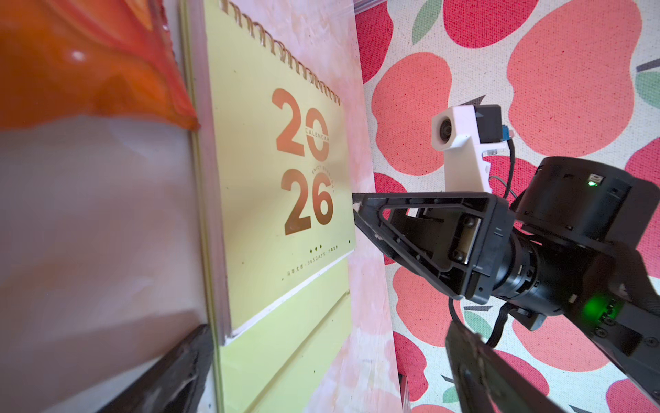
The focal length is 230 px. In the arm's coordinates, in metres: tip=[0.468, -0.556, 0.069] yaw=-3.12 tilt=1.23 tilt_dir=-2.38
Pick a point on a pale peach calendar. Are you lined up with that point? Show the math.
Pale peach calendar: at (271, 147)
Where the gripper would land if lowered vertically: (266, 324)
Offset right in the image ≈ -0.006 m (measured in the arm's xy plane; from this camera angle, the point appears right of the landing spot)
Offset up in the image ≈ 0.081 m
Image right, in the arm's axes = (cos(yaw), sin(yaw)) = (cos(-3.12), sin(-3.12)) = (-1.000, -0.022)
Image up, in the arm's axes = (-sin(yaw), cos(yaw)) = (0.022, -1.000)
Move = offset right × image right + offset up × image up = -0.006 × (-1.000, -0.022) + 0.081 × (0.022, -1.000) = (0.008, -0.081) m
Goal = tip + move = (0.468, -0.556) + (0.008, -0.081) = (0.476, -0.637) m
Distance to move = √(0.008² + (-0.081)²) = 0.081 m
Lined up (within 0.02 m)? 0.081 ≥ 0.02, so no
